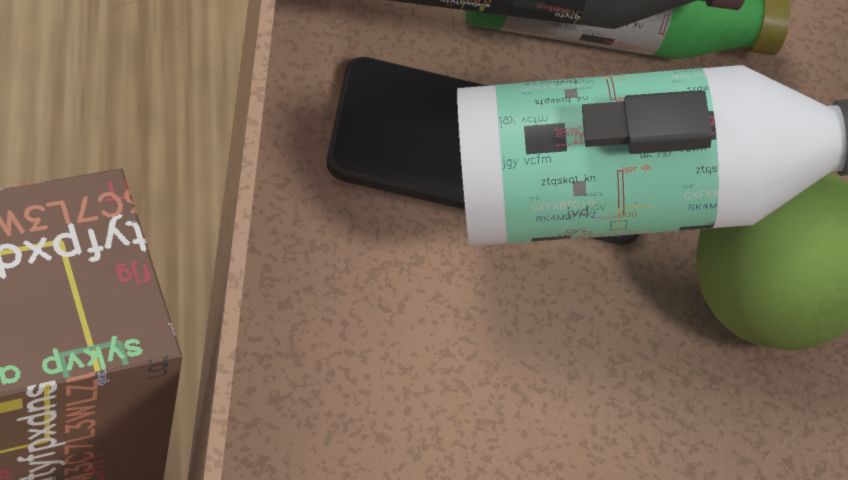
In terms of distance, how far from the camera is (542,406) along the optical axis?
609mm

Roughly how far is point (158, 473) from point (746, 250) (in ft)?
0.858

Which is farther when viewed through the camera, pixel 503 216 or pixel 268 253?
pixel 268 253

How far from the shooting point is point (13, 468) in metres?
0.424

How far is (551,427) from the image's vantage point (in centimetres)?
60.4

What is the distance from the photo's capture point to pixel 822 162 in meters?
0.570

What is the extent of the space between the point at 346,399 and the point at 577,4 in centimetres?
19.7

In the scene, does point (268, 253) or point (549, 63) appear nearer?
point (268, 253)

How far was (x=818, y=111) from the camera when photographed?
571 millimetres

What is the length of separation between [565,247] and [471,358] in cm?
7.6

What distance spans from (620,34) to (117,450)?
1.175 ft

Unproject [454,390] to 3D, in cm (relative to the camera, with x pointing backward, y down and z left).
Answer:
(-60.4, 6.2, -1.2)

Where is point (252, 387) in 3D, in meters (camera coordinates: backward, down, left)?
(-0.585, 0.058, 0.068)

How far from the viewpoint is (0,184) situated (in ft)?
2.022

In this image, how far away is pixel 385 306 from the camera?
619mm

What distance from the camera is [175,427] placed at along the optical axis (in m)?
0.572

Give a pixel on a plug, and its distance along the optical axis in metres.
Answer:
(650, 122), 0.544 metres

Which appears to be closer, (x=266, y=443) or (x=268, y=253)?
(x=266, y=443)
